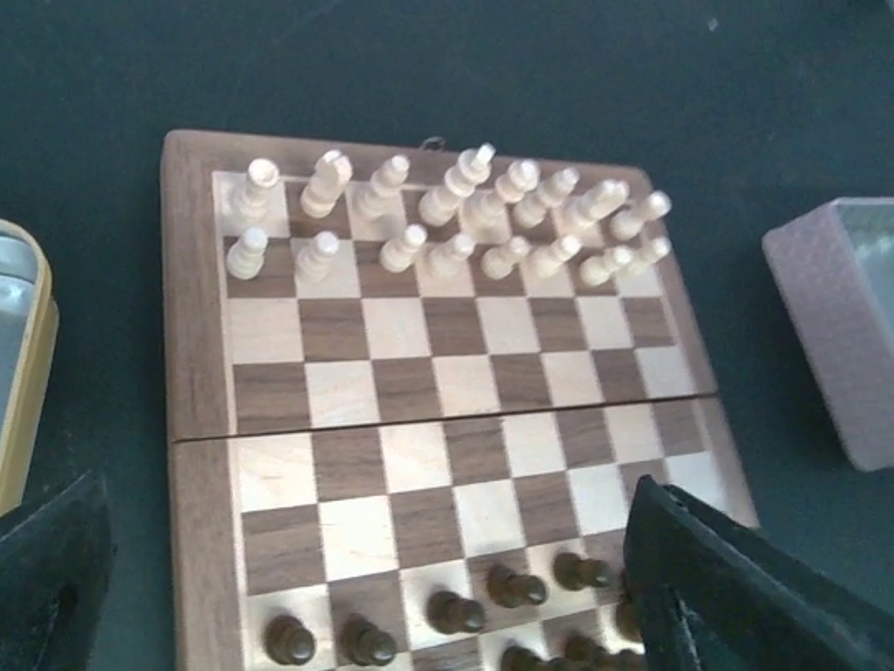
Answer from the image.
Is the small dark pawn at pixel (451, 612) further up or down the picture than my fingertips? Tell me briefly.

In the picture, the small dark pawn at pixel (451, 612) appears further down.

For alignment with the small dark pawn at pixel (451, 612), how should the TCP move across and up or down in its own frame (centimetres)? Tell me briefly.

The gripper should go 3.0 cm right and 14.5 cm down.

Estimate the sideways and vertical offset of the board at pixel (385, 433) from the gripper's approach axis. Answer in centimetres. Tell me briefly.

Shift 0.5 cm right and 10.4 cm down.

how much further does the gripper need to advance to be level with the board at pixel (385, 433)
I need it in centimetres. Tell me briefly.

Approximately 15.4 cm.

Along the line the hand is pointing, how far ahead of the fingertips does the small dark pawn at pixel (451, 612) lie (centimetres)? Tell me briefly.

Still 9.8 cm.

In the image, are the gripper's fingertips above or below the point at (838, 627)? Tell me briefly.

The gripper's fingertips appear above the point at (838, 627) in the image.

